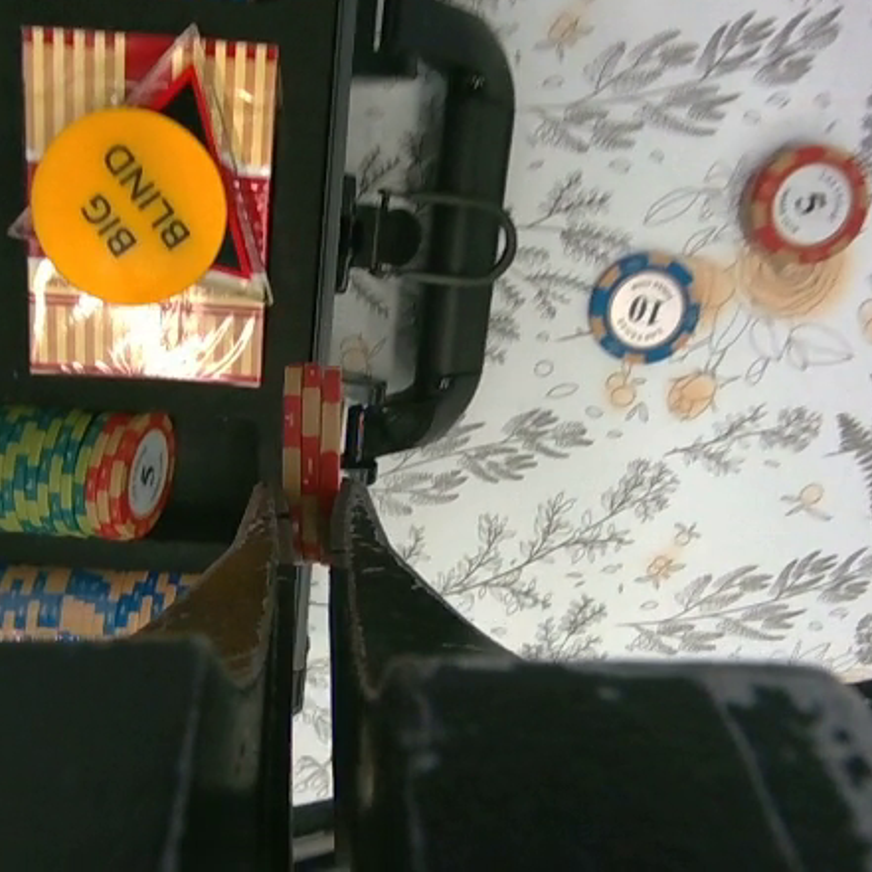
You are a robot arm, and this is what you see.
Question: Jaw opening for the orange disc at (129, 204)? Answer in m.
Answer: 0.049

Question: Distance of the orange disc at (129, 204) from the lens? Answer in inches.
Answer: 7.6

